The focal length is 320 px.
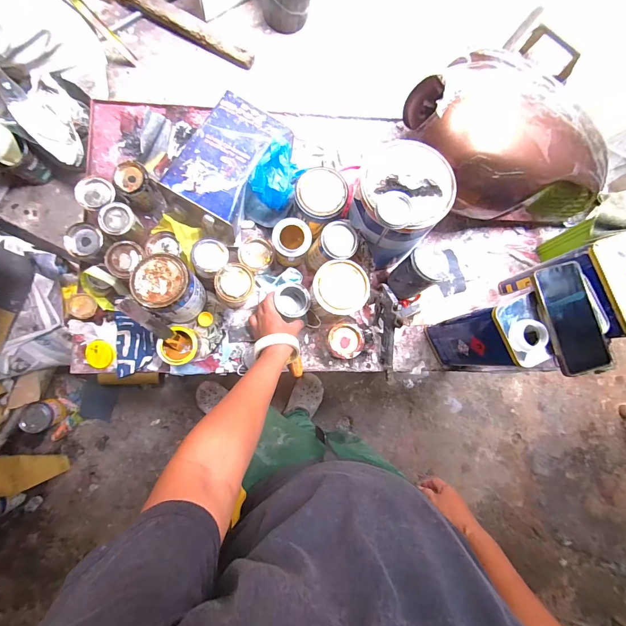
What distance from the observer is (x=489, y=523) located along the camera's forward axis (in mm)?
1423

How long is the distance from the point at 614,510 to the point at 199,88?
275.1 centimetres

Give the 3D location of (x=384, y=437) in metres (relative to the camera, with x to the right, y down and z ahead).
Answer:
(0.310, 0.549, 1.411)

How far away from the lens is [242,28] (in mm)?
1578

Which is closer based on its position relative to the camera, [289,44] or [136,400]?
[136,400]

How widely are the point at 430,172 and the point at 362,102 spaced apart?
51.16 inches

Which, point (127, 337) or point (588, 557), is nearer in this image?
point (127, 337)

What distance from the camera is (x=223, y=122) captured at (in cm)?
63.9

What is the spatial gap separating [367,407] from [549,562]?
107.1 cm

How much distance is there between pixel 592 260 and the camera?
1.835ft

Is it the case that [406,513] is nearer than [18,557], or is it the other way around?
[406,513]

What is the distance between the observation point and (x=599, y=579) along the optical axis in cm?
146.3

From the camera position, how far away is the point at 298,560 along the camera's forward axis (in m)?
0.27

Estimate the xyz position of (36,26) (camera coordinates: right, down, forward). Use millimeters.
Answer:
(-1029, -1061, 1174)

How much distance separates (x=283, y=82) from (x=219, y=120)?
1.21 m

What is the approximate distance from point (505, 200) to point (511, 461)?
1.27m

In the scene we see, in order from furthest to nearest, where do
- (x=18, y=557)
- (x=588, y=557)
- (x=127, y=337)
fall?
(x=588, y=557)
(x=18, y=557)
(x=127, y=337)

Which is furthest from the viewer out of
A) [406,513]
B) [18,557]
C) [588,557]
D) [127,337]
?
[588,557]

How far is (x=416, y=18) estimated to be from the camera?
58.56 inches

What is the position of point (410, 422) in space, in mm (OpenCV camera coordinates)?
(424, 485, 1427)

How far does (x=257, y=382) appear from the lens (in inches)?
18.95

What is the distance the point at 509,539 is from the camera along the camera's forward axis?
144.1cm

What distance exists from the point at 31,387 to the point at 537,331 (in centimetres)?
150.1
